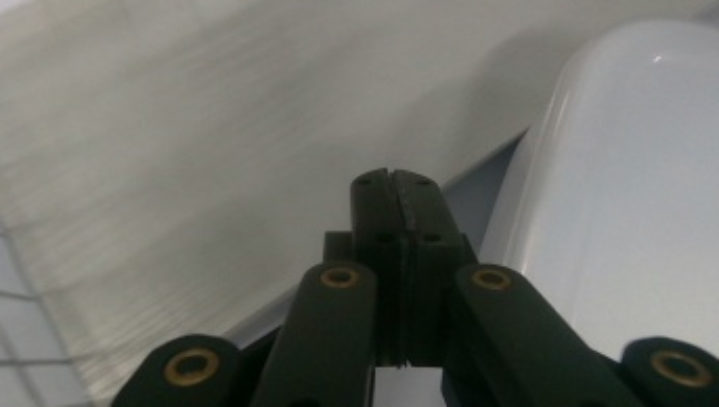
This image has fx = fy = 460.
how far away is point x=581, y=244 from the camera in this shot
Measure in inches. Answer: 4.1
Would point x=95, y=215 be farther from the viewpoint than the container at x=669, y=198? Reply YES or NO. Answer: YES
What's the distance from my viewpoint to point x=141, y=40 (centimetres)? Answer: 17.6
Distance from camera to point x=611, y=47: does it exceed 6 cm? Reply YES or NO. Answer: YES
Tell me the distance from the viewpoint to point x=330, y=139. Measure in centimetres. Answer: 16.5
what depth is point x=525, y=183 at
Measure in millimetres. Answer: 111
